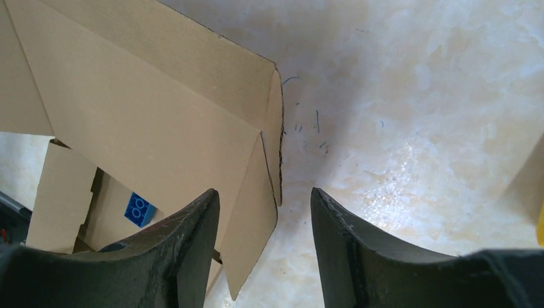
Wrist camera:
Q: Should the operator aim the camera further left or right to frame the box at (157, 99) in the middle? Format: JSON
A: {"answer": "left"}
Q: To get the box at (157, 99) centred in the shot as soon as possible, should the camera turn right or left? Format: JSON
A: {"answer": "left"}
